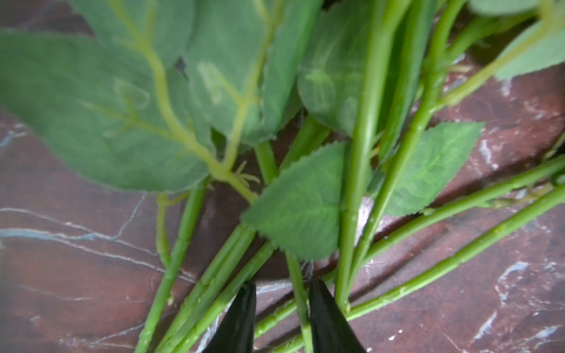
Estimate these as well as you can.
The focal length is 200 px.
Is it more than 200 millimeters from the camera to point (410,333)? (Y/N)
N
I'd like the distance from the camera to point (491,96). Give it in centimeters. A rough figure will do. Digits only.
8
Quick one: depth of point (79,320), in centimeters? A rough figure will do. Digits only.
10
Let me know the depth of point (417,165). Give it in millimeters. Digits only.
82
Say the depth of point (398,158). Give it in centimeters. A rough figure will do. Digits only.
7
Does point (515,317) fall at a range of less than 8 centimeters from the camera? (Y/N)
N
